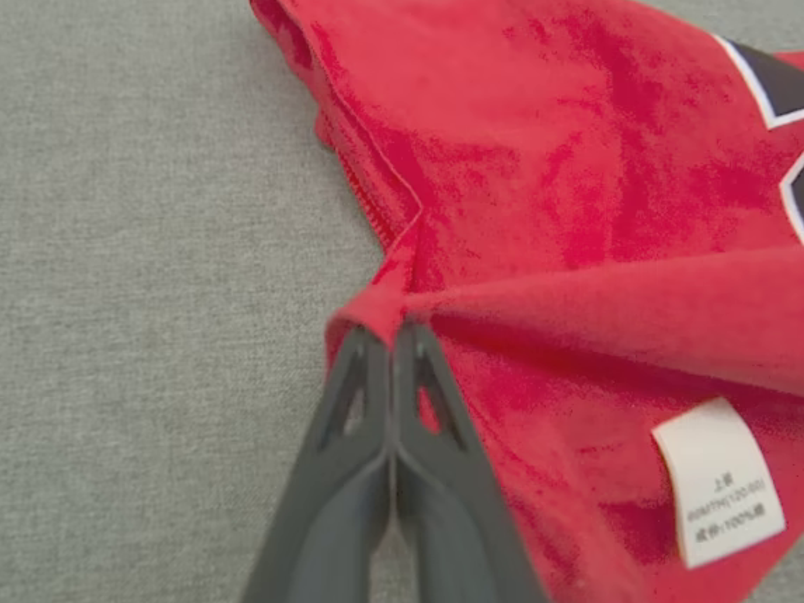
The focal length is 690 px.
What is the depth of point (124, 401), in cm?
17.9
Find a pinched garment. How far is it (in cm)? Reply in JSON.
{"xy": [580, 122], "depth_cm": 21.8}
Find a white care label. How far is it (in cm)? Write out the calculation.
Pixel: (719, 484)
Opposite edges: (688, 412), (739, 551)
Size in the image = √((739 - 688)² + (551 - 412)²) = 148 px
Physical size ≈ 3.1 cm
Distance = focal length × physical size / size in the image = 690 × 3.1 / 148 = 14.5 cm
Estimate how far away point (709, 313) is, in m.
0.143
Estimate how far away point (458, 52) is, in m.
0.235
